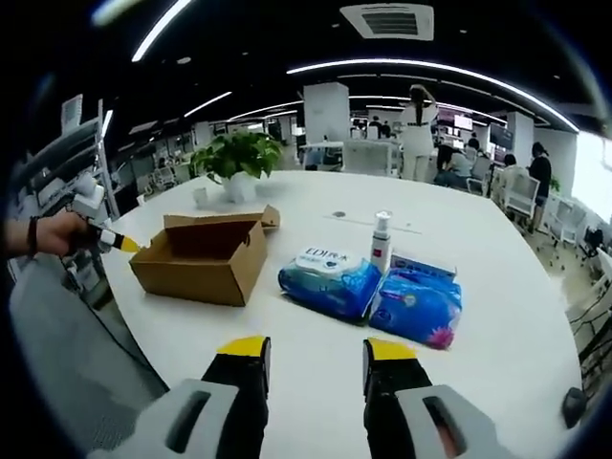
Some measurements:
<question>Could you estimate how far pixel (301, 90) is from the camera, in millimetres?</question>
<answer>About 4447 mm.</answer>
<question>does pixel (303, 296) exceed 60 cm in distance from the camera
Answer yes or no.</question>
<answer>No</answer>
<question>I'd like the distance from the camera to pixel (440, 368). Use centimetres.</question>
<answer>I'd say 19.5 cm.</answer>
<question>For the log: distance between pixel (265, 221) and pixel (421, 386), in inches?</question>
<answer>About 16.4 in apart.</answer>
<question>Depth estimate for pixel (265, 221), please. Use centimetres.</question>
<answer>I'd say 43.0 cm.</answer>
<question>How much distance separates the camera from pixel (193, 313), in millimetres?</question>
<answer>303 mm from the camera.</answer>
